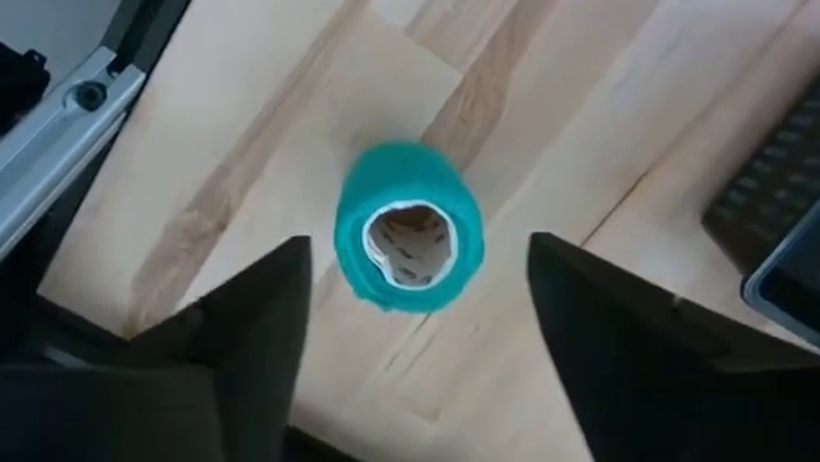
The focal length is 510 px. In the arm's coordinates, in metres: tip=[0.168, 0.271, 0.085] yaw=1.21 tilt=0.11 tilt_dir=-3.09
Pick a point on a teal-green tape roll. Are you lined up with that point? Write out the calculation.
Teal-green tape roll: at (409, 226)
Spot straight below the gripper: (426, 203)
Error right in the picture ≈ -0.004 m
Error up in the picture ≈ -0.023 m
Picture right, in the arm's axes = (cos(yaw), sin(yaw)) = (cos(1.21), sin(1.21)) = (0.353, 0.936)
Picture up, in the arm's axes = (-sin(yaw), cos(yaw)) = (-0.936, 0.353)
Move = error right × picture right + error up × picture up = -0.004 × (0.353, 0.936) + (-0.023) × (-0.936, 0.353) = (0.020, -0.012) m
Goal = tip + move = (0.168, 0.271) + (0.020, -0.012) = (0.188, 0.259) m
Distance to move = √(0.020² + (-0.012)²) = 0.023 m
Lined up (within 0.02 m)? 0.023 ≥ 0.02, so no
